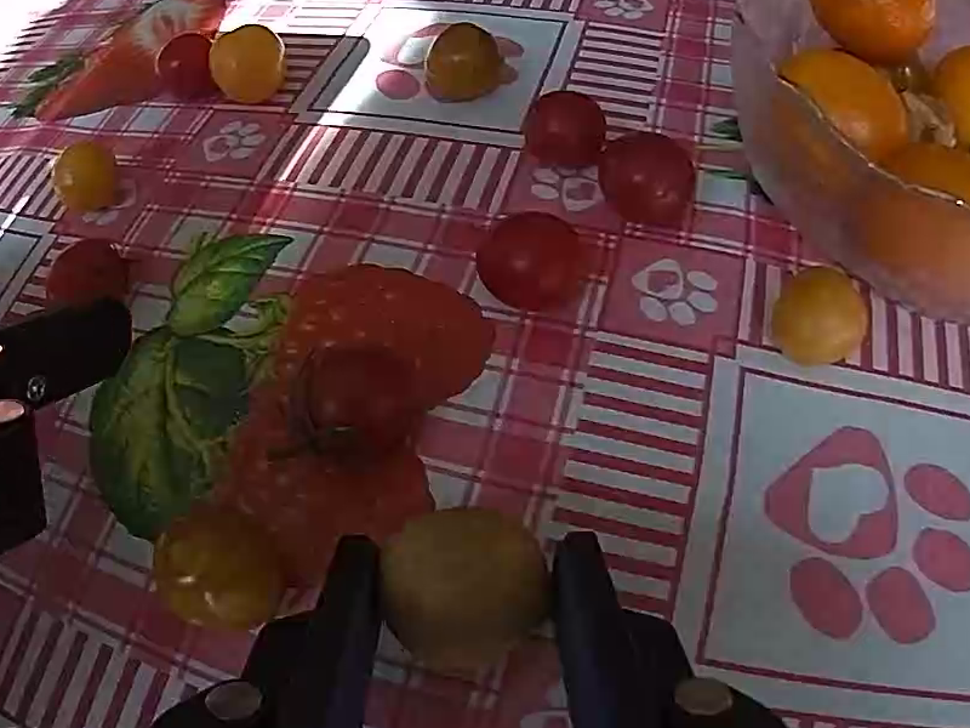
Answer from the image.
Query: After a horizontal flip of the picture, would the yellow fruit near (821, 317) sit further to the left or right than the dark red tomato near (531, 262)?
Result: Left.
Query: Suppose someone pokes the yellow fruit near (821, 317) so it slides right in the picture; does it go away from the centre or toward the centre of the frame?
Result: Away from the centre.
